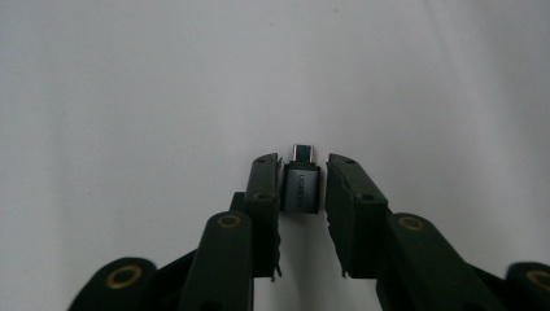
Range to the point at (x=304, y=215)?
111 millimetres
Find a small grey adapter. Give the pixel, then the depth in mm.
(x=301, y=188), 88 millimetres
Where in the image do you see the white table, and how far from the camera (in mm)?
(x=131, y=97), 123 millimetres
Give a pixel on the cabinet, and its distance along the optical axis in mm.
not in frame
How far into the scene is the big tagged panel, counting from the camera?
not in this picture
